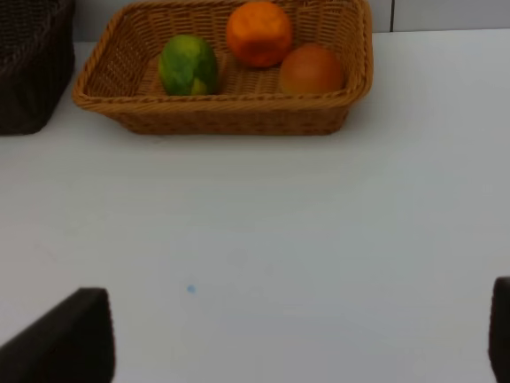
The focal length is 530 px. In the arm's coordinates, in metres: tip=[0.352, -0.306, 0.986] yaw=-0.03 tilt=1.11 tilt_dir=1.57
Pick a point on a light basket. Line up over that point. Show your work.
Light basket: pixel (221, 113)
Going straight down, the gripper lands: below the image
Offset right in the image ≈ -0.075 m
Offset up in the image ≈ 0.312 m
Image right, in the arm's axes = (cos(yaw), sin(yaw)) = (cos(-0.03), sin(-0.03)) = (1.000, -0.030)
Image up, in the arm's axes = (-sin(yaw), cos(yaw)) = (0.030, 1.000)
Move = offset right × image right + offset up × image up = -0.075 × (1.000, -0.030) + 0.312 × (0.030, 1.000) = (-0.066, 0.314) m
New position = tip + move = (0.352, -0.306) + (-0.066, 0.314) = (0.286, 0.008) m
Length of the move = √((-0.066)² + 0.314²) = 0.321 m
Lined up to begin with (within 0.02 m)? 0.321 ≥ 0.02, so no
